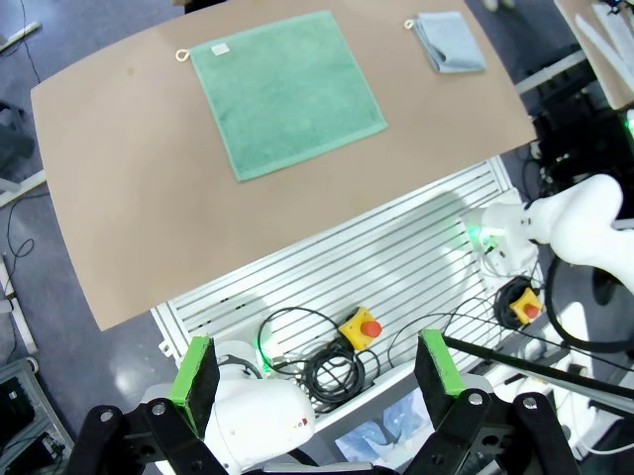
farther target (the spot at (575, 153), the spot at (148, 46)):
The spot at (575, 153)
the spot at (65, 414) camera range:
1346 millimetres
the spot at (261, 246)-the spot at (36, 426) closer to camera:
The spot at (261, 246)
